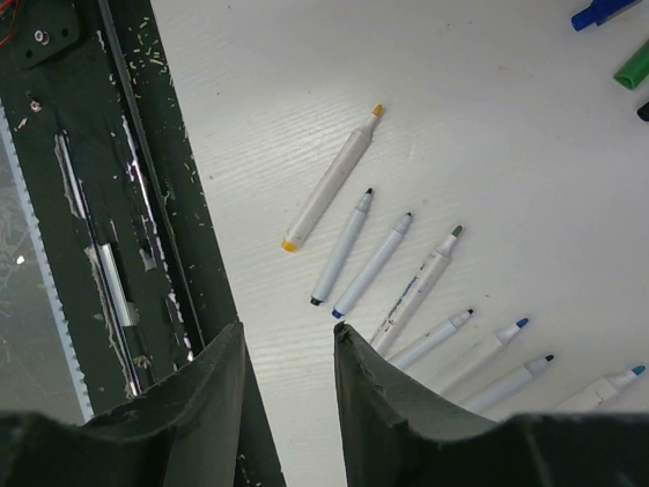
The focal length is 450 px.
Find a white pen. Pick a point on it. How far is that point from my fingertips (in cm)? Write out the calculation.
Where the fingertips would meet: at (289, 330), depth ≈ 14.9 cm
White pen: at (370, 268), depth ≈ 29.8 cm
Ahead = object depth - fingertip depth = 29.8 - 14.9 = 14.9 cm
Right of the fingertips ≈ 5.2 cm
Down from the fingertips ≈ -2.3 cm
Total distance = sqrt(ahead^2 + right^2 + down^2) = sqrt(14.9^2 + 5.2^2 + (-2.3)^2) = 15.9 cm
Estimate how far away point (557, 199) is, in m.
0.26
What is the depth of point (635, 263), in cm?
25.2
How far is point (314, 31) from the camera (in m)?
0.30
